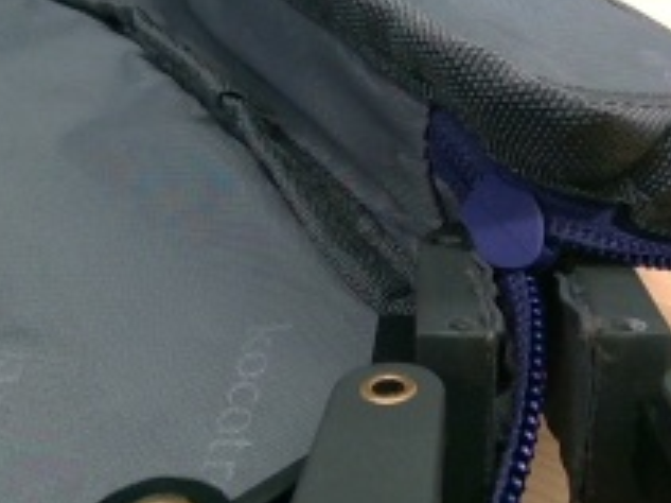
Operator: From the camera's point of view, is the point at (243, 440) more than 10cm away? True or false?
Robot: true
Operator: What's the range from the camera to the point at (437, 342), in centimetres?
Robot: around 8cm
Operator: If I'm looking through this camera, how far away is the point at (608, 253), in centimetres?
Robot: around 9cm
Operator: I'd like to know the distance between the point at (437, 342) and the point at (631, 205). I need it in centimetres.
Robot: around 3cm
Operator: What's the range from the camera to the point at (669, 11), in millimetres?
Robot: around 263mm
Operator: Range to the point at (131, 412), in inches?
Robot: around 7in
